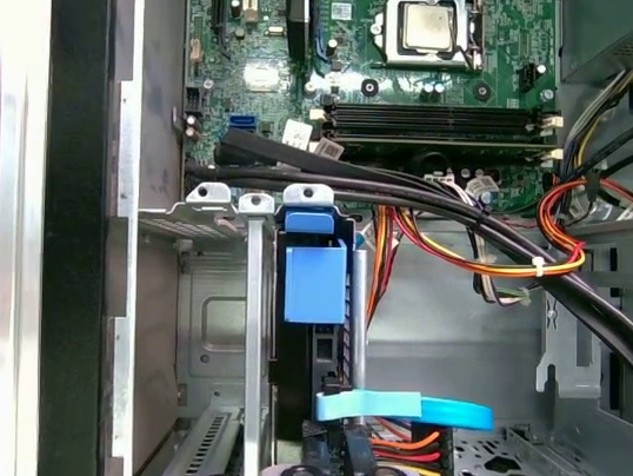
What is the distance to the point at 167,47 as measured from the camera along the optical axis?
267 mm

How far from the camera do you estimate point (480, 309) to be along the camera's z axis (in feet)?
1.05

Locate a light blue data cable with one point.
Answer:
(400, 410)

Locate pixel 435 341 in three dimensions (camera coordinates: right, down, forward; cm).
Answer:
(8.1, 7.1, 31.7)

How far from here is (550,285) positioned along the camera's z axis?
23.0 cm

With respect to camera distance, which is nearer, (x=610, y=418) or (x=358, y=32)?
(x=610, y=418)

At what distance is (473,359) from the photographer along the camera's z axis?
31.7 cm

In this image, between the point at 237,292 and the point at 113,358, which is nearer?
the point at 113,358

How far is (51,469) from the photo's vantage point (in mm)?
135

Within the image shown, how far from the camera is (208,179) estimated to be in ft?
0.86

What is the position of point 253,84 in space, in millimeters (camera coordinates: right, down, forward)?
(-41, -100, 307)

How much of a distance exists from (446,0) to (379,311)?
210mm

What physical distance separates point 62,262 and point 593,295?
22.1 cm

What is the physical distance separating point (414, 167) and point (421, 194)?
1.94 inches

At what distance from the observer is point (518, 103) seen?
315 mm

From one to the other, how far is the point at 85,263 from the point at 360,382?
0.10m

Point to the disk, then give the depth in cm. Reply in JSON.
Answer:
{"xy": [317, 282], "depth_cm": 15.9}

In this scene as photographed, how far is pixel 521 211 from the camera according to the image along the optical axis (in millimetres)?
311
